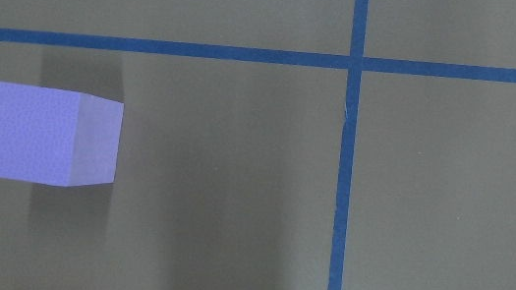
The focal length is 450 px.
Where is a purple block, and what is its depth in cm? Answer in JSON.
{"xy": [60, 135], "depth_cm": 28.6}
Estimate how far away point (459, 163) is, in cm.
33.6
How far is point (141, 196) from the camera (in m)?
0.34
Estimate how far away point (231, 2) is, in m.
0.34
